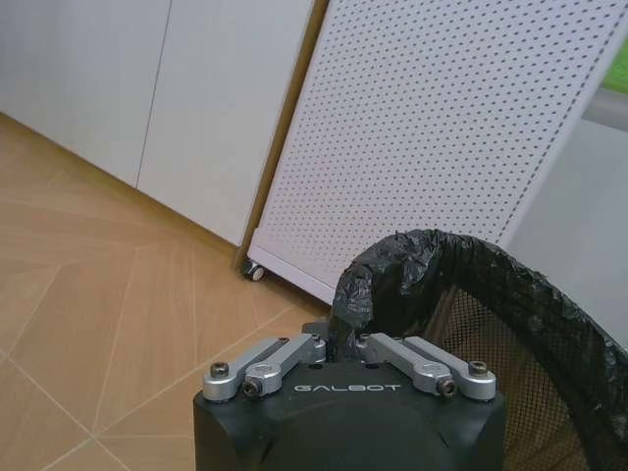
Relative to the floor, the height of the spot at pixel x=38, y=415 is 0.0 cm.
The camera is 50.9 cm above the floor.
